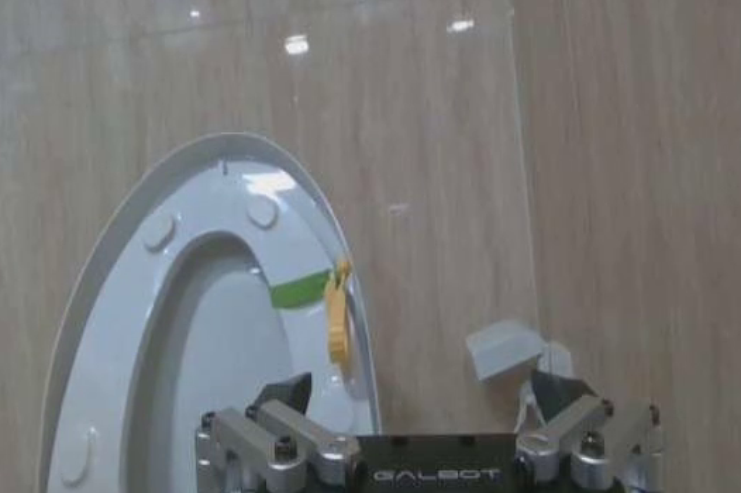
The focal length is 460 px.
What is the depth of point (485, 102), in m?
0.875
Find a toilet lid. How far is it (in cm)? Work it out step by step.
Location: (173, 334)
Endpoints: (54, 355), (369, 352)
Size in the image = sqrt((369 - 54)**2 + (355 - 352)**2) = 315 px
Actual size ~ 36.8 cm
Distance = focal length * actual size / size in the image = 460 * 36.8 / 315 = 53.7 cm
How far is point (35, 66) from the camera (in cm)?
84.7
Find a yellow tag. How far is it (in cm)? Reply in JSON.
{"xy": [334, 295], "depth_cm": 50.5}
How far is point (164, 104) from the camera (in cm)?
85.4
